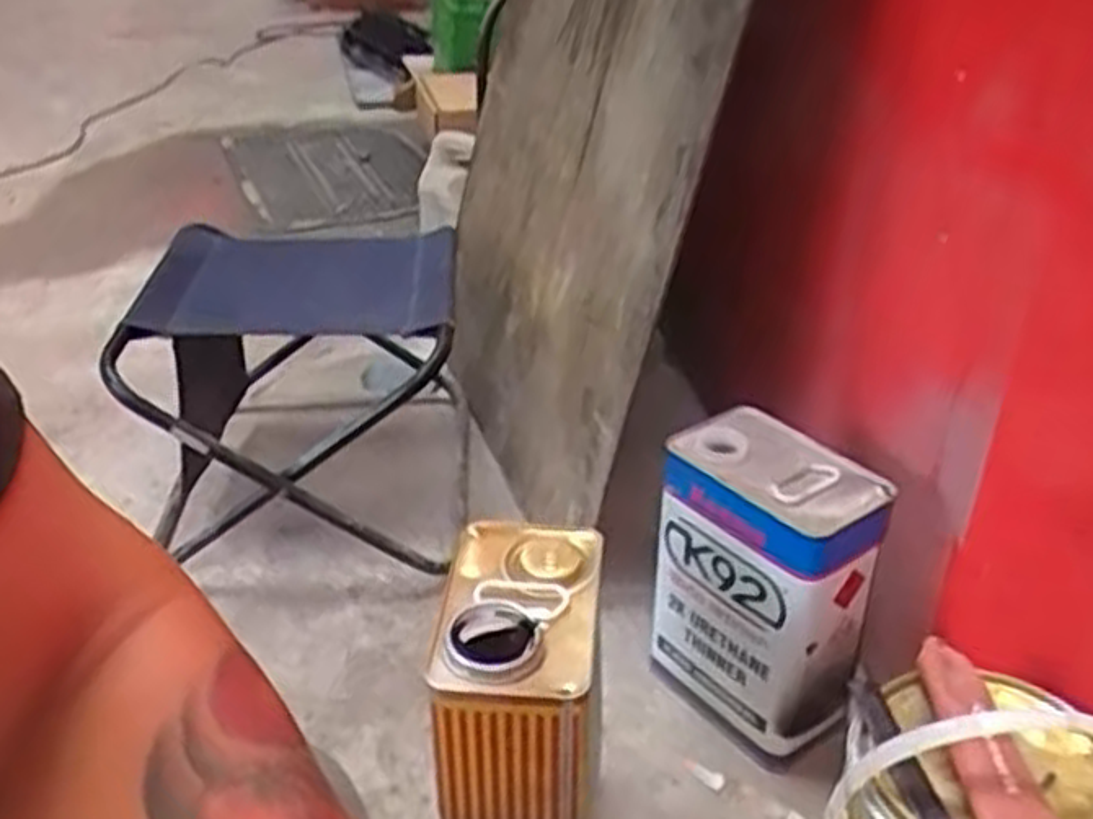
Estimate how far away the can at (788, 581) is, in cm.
94.5
